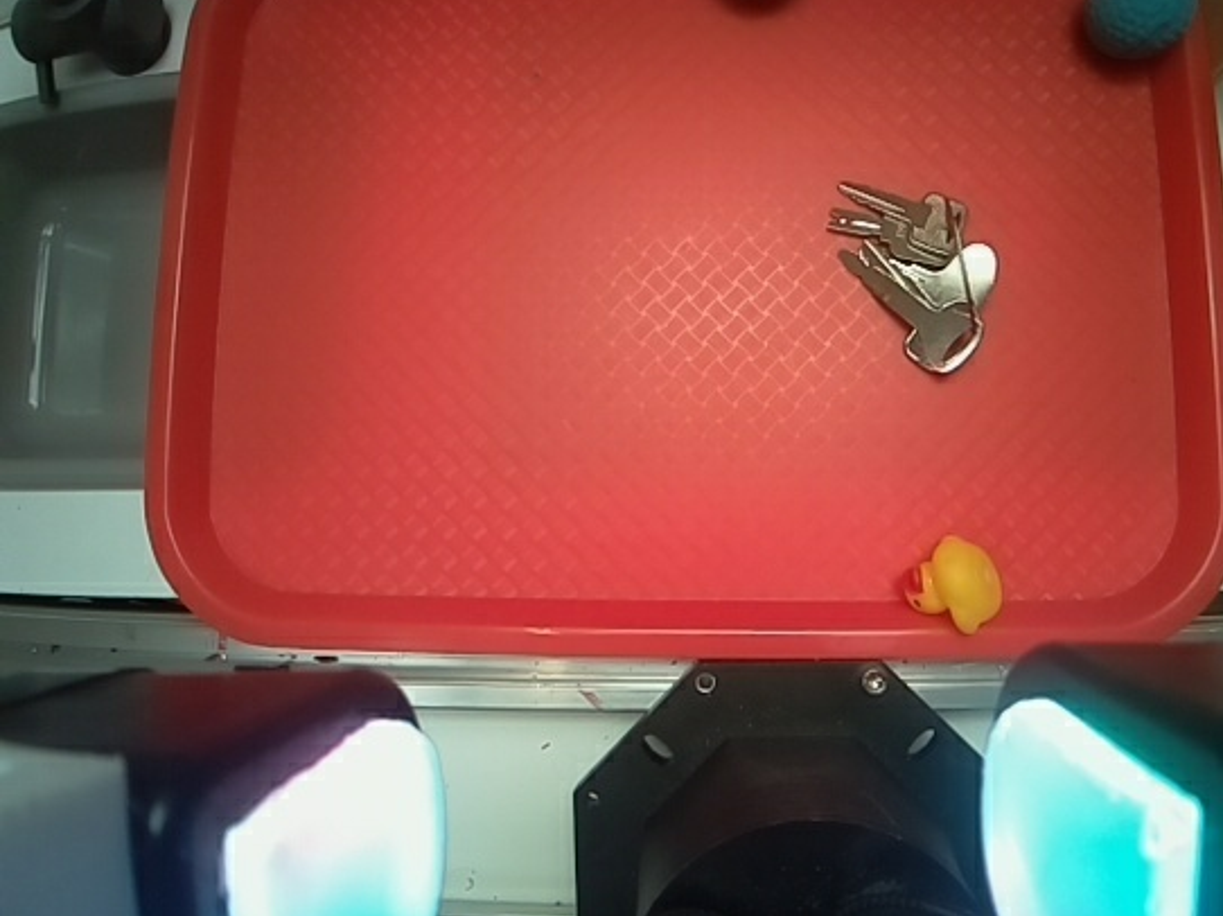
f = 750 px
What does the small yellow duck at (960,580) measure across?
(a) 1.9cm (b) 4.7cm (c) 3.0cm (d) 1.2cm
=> c
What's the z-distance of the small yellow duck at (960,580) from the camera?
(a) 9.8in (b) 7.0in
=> a
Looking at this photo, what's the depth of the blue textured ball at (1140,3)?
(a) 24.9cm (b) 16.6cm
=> a
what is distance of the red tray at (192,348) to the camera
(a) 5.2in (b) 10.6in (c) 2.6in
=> b
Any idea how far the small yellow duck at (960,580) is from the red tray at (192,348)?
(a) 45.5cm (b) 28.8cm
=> b
